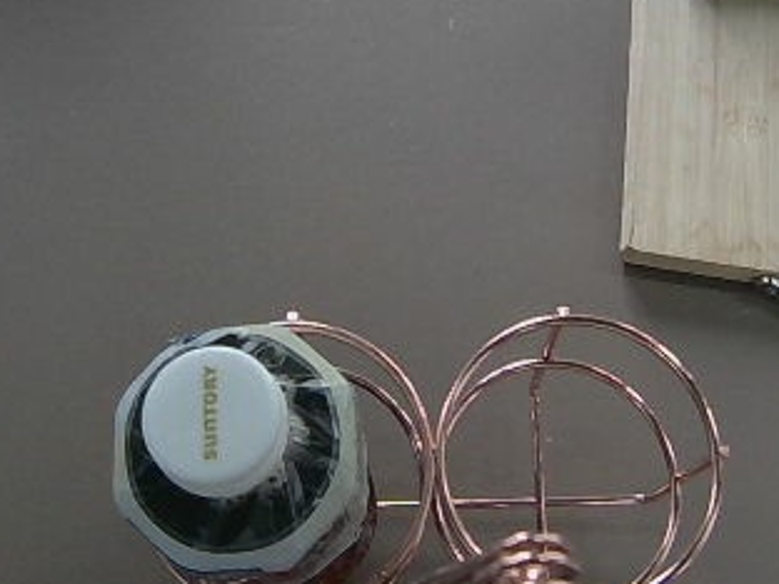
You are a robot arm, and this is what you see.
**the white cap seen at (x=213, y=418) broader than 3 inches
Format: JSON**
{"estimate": false}

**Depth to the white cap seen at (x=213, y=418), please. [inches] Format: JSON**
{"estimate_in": 11.5}

